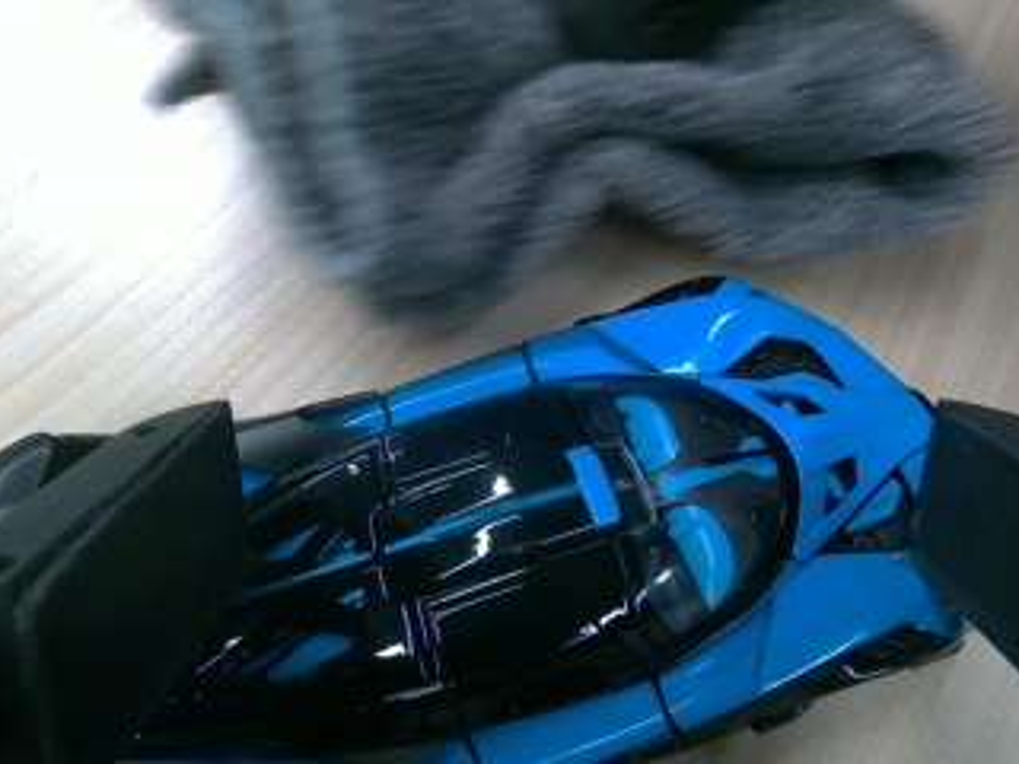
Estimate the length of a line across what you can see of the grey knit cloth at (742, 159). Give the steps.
Real size ~ 13.9 cm
Edge pixels: (265, 159), (1004, 159)
Size in pixels = 1004 - 265 = 739 px
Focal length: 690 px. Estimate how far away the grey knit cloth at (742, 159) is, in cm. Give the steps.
Depth = focal length * real size / size in pixels = 690 * 13.9 / 739 = 13.0 cm
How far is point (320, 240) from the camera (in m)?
0.13
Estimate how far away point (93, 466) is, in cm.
7.0
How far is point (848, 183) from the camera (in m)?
0.14
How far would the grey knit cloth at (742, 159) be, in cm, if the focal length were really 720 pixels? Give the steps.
Depth = focal length * real size / size in pixels = 720 * 13.9 / 739 = 13.5 cm
